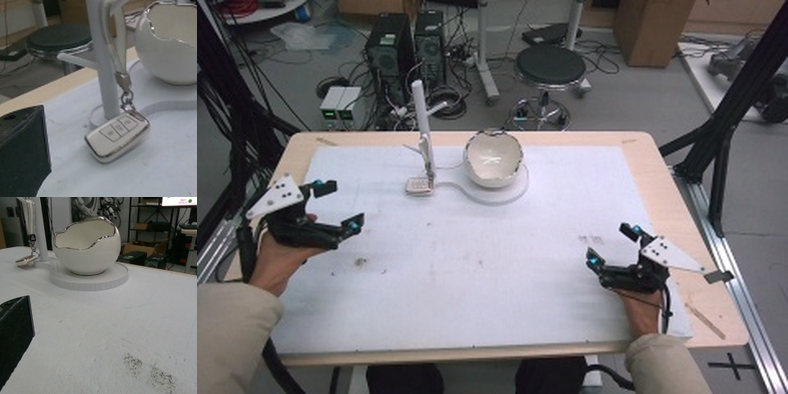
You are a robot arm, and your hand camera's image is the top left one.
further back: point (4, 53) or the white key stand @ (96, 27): point (4, 53)
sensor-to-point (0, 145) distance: 2.7 inches
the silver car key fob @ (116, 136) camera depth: 12.0 inches
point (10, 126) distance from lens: 3.1 inches
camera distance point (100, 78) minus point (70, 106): -3.5 inches
